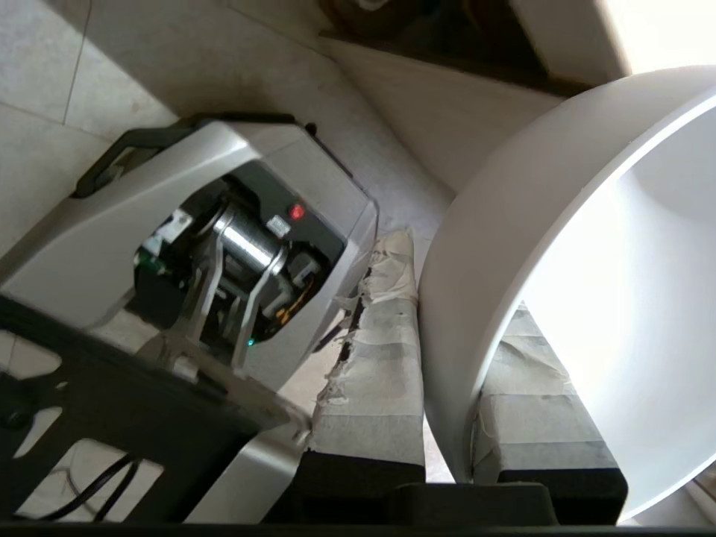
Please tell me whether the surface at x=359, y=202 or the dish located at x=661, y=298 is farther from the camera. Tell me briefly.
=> the surface at x=359, y=202
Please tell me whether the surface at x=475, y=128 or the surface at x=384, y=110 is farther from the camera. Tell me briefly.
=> the surface at x=384, y=110
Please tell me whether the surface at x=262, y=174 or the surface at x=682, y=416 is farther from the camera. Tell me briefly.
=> the surface at x=262, y=174
